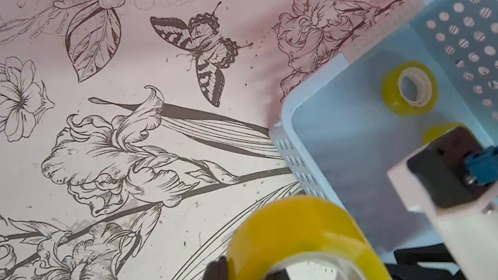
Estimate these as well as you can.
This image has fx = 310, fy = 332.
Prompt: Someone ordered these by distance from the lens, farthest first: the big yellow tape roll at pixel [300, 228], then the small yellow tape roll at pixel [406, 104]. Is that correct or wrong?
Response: wrong

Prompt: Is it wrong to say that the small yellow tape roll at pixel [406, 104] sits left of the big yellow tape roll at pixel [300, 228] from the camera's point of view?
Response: yes

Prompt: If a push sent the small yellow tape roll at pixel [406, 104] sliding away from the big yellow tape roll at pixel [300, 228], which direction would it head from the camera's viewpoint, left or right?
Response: right

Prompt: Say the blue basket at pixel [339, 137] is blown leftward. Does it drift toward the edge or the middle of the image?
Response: the middle

